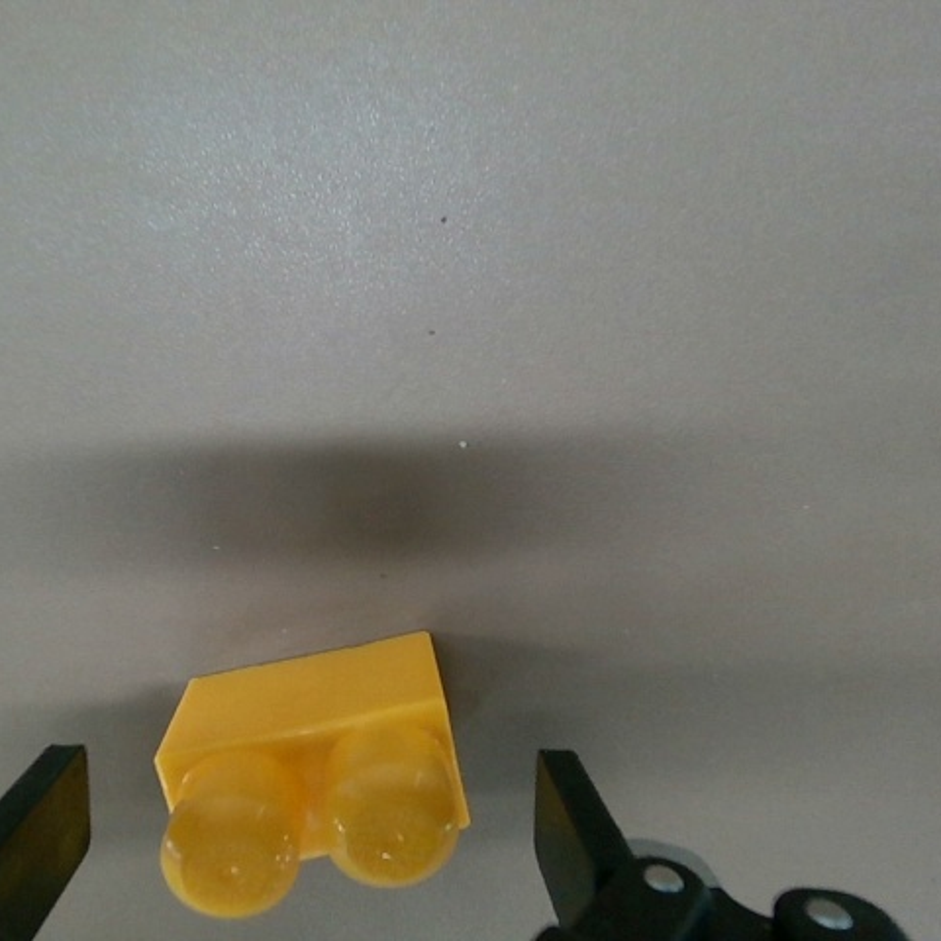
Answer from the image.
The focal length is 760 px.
For my lab report, what is the width of the block? Answer in a sentence.
My estimate is 58 mm.
How far off is the block from whoever took this picture? Answer in a sentence.
That's 157 mm.
